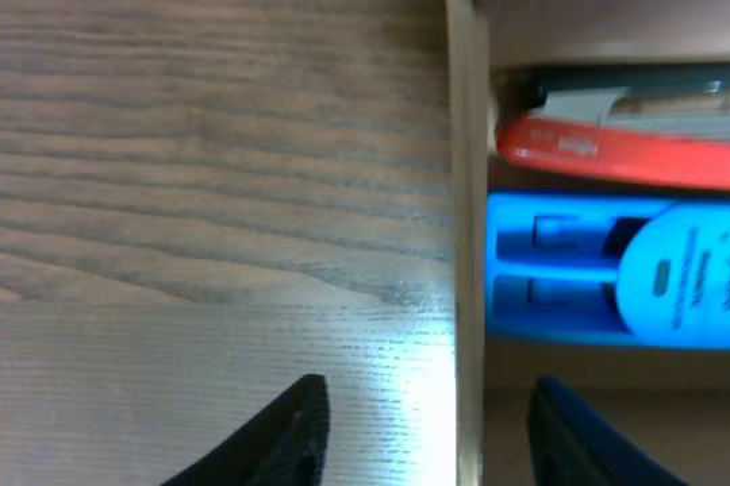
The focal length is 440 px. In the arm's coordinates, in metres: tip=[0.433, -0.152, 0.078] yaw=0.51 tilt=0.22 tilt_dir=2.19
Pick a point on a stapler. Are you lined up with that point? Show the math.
Stapler: pixel (726, 149)
Where the gripper would land: (427, 277)
Error right in the picture ≈ 0.097 m
Error up in the picture ≈ 0.054 m
Picture right, in the arm's axes = (cos(yaw), sin(yaw)) = (cos(0.51), sin(0.51)) = (0.873, 0.488)
Picture up, in the arm's axes = (-sin(yaw), cos(yaw)) = (-0.488, 0.873)
Move = error right × picture right + error up × picture up = 0.097 × (0.873, 0.488) + 0.054 × (-0.488, 0.873) = (0.058, 0.094) m
Target = tip + move = (0.433, -0.152) + (0.058, 0.094) = (0.491, -0.058) m
Distance to move = √(0.058² + 0.094²) = 0.110 m
Lined up (within 0.02 m)? 0.110 ≥ 0.02, so no
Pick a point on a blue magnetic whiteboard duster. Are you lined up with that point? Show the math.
Blue magnetic whiteboard duster: pixel (621, 270)
Where the gripper would land: (427, 277)
Error right in the picture ≈ 0.066 m
Error up in the picture ≈ 0.013 m
Picture right, in the arm's axes = (cos(yaw), sin(yaw)) = (cos(0.51), sin(0.51)) = (0.873, 0.488)
Picture up, in the arm's axes = (-sin(yaw), cos(yaw)) = (-0.488, 0.873)
Move = error right × picture right + error up × picture up = 0.066 × (0.873, 0.488) + 0.013 × (-0.488, 0.873) = (0.051, 0.044) m
Target = tip + move = (0.433, -0.152) + (0.051, 0.044) = (0.484, -0.108) m
Distance to move = √(0.051² + 0.044²) = 0.067 m
Lined up (within 0.02 m)? 0.067 ≥ 0.02, so no
